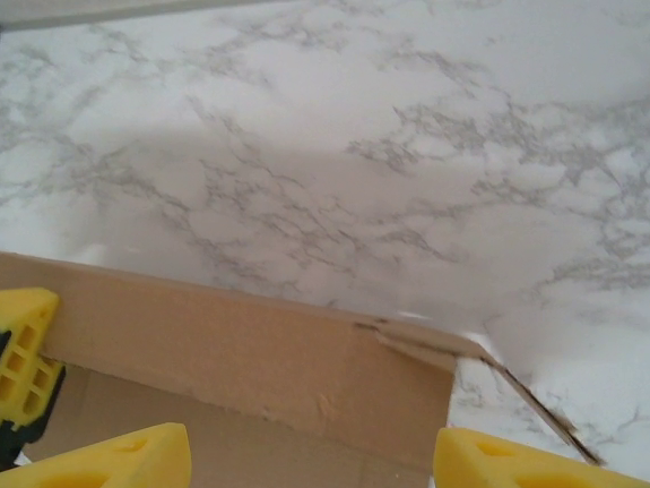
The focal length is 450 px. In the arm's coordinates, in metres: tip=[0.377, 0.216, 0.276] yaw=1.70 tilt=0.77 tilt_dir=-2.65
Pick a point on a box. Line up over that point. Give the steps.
Box: pixel (313, 421)
Going straight down, the gripper lands at: (382, 429)
Offset right in the image ≈ -0.022 m
Offset up in the image ≈ 0.003 m
Image right, in the arm's axes = (cos(yaw), sin(yaw)) = (cos(1.70), sin(1.70)) = (-0.129, 0.992)
Image up, in the arm's axes = (-sin(yaw), cos(yaw)) = (-0.992, -0.129)
Move = offset right × image right + offset up × image up = -0.022 × (-0.129, 0.992) + 0.003 × (-0.992, -0.129) = (0.000, -0.022) m
Goal = tip + move = (0.377, 0.216) + (0.000, -0.022) = (0.377, 0.194) m
Distance to move = √(0.000² + (-0.022)²) = 0.022 m
Lined up to begin with (within 0.02 m)? 0.022 ≥ 0.02, so no
